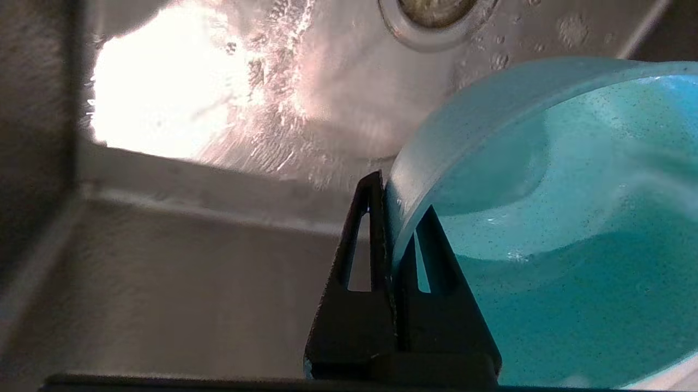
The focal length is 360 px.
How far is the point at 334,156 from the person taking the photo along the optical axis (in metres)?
0.360

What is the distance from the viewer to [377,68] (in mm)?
322

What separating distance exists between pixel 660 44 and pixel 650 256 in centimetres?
33.9

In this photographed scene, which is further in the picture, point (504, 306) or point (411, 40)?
point (411, 40)

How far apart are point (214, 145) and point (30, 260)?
0.150 metres

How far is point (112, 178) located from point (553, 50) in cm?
44.8

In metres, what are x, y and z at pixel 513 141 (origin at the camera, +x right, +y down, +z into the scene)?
(0.064, -0.023, 0.136)

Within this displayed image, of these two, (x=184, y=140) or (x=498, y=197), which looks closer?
(x=498, y=197)

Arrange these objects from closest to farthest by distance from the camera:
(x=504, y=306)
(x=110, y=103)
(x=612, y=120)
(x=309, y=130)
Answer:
(x=612, y=120), (x=504, y=306), (x=110, y=103), (x=309, y=130)

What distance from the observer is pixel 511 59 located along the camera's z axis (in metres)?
0.362

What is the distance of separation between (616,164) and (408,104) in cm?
24.0

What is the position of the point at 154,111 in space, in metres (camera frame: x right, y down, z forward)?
(-0.156, -0.071, 0.279)

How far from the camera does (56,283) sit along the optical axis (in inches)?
9.34

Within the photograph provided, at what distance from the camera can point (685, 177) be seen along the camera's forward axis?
12.0cm

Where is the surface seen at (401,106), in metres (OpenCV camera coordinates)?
(0.051, -0.094, 0.354)

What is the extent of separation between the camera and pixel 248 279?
0.986 ft

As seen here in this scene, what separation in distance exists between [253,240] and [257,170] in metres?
0.067

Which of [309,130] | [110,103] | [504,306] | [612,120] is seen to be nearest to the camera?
[612,120]

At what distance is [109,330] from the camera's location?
0.765 feet

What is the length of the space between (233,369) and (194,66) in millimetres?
226

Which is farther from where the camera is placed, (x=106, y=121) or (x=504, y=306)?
(x=106, y=121)

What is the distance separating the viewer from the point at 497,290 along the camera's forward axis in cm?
15.8

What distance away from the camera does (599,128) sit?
0.127 m
